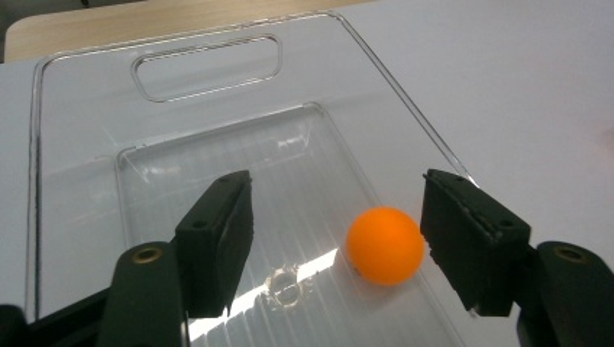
Would the small orange ball @ (384,243) go between two walls 0.06 metres apart?
yes
